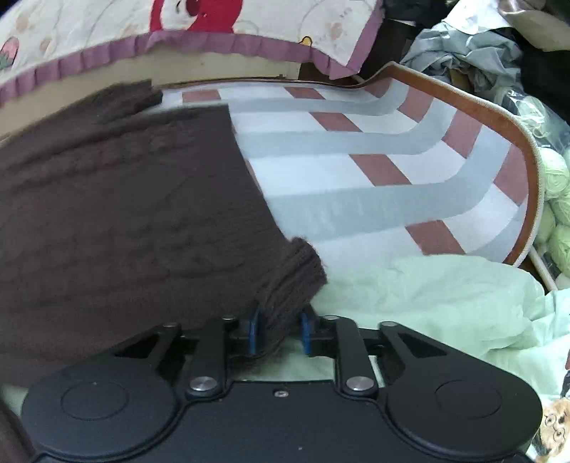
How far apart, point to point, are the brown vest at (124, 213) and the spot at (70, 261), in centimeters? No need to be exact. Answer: 7 cm.
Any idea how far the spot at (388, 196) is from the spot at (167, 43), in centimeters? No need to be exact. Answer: 49 cm.
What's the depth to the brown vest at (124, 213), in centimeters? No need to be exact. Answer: 21 cm.
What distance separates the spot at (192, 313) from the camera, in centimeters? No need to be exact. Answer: 17 cm.
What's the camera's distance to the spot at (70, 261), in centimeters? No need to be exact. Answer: 17 cm.
